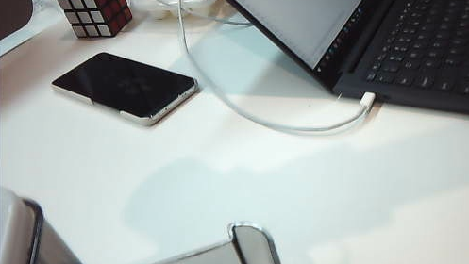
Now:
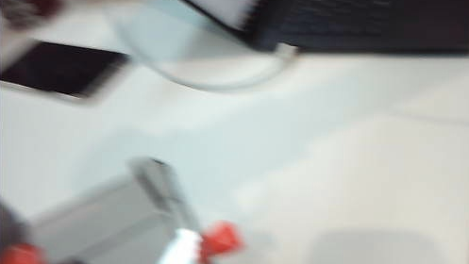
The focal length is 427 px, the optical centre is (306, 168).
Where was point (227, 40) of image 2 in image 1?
[303, 79]
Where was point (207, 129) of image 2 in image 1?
[276, 173]
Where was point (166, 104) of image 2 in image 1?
[233, 138]
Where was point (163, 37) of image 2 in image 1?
[233, 66]
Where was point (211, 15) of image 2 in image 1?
[295, 52]
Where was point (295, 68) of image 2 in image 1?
[378, 118]
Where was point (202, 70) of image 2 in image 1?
[274, 106]
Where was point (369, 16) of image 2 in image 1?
[463, 74]
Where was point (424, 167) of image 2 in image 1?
out of view
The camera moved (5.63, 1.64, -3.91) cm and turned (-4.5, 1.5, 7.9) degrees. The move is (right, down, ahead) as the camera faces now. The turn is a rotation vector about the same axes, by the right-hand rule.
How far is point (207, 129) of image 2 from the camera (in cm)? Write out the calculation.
Same point in image 1: (276, 173)
Lens distortion: small
Corrected for the turn = (276, 173) rotated by (4.5, -1.5, -7.9) degrees = (263, 144)
Disparity in x = 263 - 207 = 56 px
Pixels from centre = 263 - 306 = -43 px
Depth = (focal length × move right - pixels from centre × move ahead) / disparity = (427 × 5.63 - (-43) × (-3.91)) / 56 = (2404.01 - 168.13) / 56 = 2235.88 / 56 = 39.9 cm
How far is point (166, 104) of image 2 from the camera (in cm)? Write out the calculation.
Same point in image 1: (233, 138)
Lens distortion: small
Corrected for the turn = (233, 138) rotated by (4.5, -1.5, -7.9) degrees = (215, 115)
Disparity in x = 215 - 166 = 49 px
Pixels from centre = 215 - 306 = -91 px
Depth = (focal length × move right - pixels from centre × move ahead) / disparity = (427 × 5.63 - (-91) × (-3.91)) / 49 = (2404.01 - 355.81) / 49 = 2048.2 / 49 = 41.8 cm
